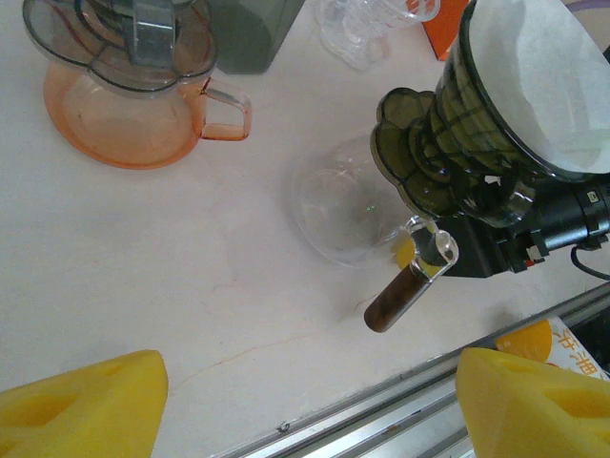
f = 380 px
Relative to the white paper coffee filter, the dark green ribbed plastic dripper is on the left in the image.
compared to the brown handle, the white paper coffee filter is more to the right in this shot.
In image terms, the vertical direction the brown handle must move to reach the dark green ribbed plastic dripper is up.
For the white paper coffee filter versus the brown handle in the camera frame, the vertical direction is up.
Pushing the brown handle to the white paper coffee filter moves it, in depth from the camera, closer
